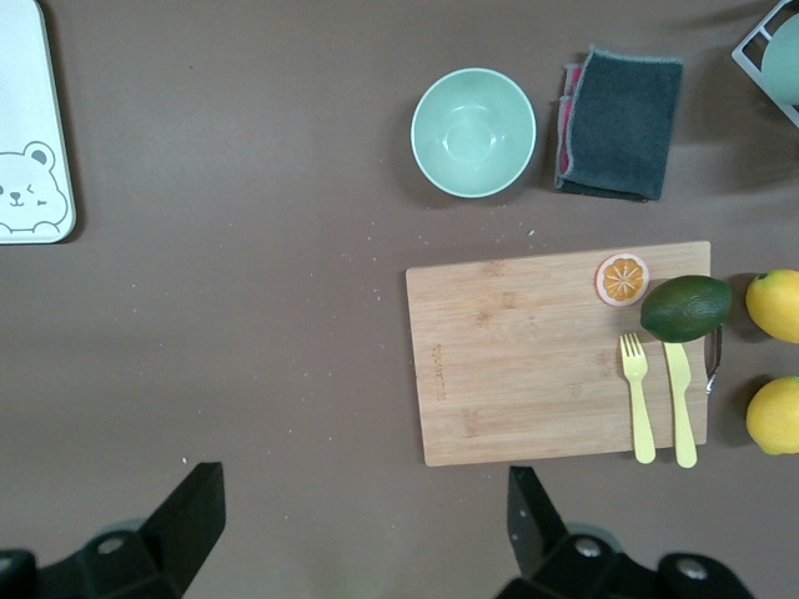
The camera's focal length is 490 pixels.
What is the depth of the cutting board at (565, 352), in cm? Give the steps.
Real size: about 23.7 cm
Edges: (557, 255), (575, 455)
Size in the image = sqrt((575 - 557)^2 + (455 - 255)^2) = 201 px
Depth = focal length * real size / size in the image = 490 * 23.7 / 201 = 57.8 cm
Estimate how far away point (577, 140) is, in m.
0.488
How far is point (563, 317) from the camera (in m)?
0.534
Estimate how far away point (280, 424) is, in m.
0.589
